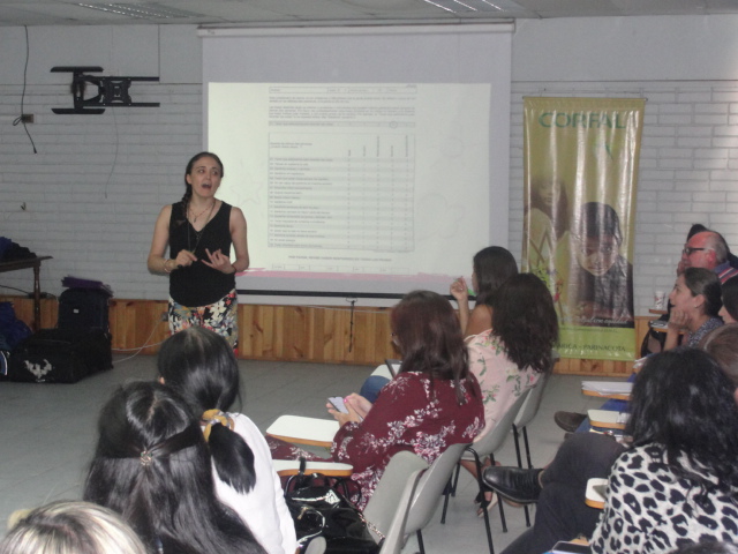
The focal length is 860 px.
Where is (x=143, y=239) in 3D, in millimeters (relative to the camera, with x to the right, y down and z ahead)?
(-1969, -327, 7539)

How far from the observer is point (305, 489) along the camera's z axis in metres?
2.48

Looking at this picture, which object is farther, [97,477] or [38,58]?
[38,58]

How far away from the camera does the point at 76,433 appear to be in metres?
5.25

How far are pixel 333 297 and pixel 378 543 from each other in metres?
4.79

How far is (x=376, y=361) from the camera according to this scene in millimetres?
7254

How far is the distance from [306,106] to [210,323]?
131 inches

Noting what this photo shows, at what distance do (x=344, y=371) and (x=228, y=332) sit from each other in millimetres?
3100

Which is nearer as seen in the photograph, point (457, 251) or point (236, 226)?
point (236, 226)

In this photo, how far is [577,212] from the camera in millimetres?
6816

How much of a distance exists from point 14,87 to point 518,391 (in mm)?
5833

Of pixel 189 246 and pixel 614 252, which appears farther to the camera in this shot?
pixel 614 252

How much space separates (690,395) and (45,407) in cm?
496

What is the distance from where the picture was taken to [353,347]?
24.0 feet

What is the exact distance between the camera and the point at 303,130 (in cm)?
696

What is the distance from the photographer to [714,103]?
21.8 ft

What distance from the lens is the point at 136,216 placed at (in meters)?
7.54

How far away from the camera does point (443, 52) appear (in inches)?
266

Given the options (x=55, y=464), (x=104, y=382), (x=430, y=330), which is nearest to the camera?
(x=430, y=330)

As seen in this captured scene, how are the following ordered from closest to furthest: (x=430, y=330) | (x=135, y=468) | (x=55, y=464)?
(x=135, y=468) < (x=430, y=330) < (x=55, y=464)

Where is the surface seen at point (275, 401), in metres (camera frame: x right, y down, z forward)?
(-0.66, 0.87, 6.06)

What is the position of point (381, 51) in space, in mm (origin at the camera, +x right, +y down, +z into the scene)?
(96, -1789, 6852)

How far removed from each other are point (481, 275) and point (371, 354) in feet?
10.7
